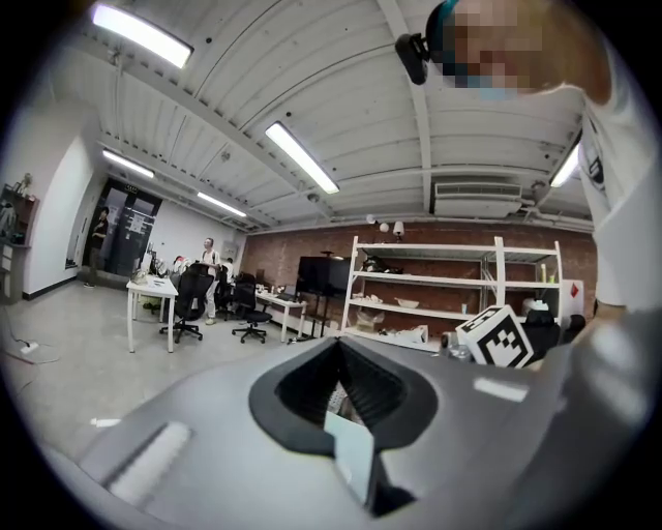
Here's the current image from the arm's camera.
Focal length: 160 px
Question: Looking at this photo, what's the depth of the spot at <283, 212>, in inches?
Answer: 152.1 in.

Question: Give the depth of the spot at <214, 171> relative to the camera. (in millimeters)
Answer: Approximately 2294 mm.

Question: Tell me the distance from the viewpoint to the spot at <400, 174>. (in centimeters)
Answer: About 173.9 cm from the camera.

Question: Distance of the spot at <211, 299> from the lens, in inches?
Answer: Maybe 105.0 in.

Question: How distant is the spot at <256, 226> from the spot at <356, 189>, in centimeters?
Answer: My estimate is 373.7 cm.

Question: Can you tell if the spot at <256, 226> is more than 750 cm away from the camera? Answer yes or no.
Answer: no

